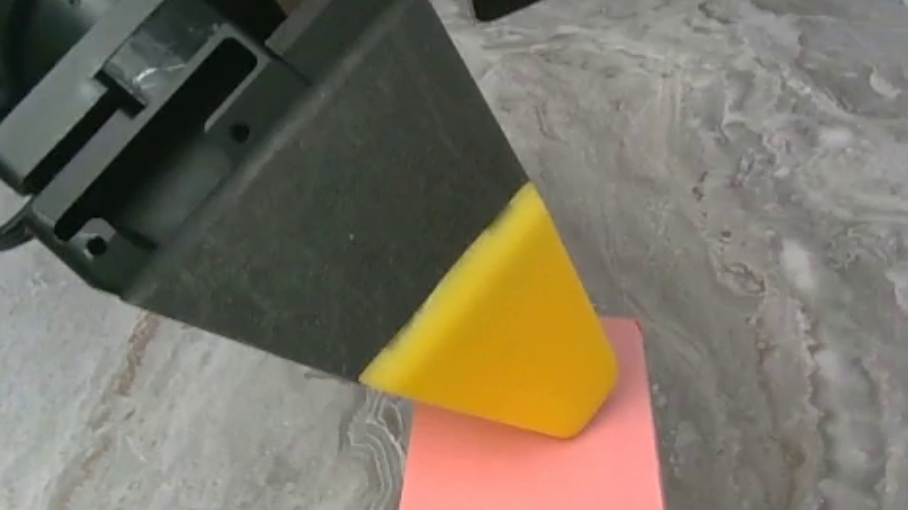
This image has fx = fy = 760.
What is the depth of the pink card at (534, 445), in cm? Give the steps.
True span: about 4.0 cm
Edges: (407, 461), (653, 431)
Span in the image = sqrt((653 - 407)^2 + (461 - 431)^2) = 248 px
Distance from the camera = focal length * true span / span in the image = 760 * 4.0 / 248 = 12.3 cm
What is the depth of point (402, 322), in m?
0.102
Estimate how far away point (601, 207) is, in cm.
35.5
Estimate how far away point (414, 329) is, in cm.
10.2
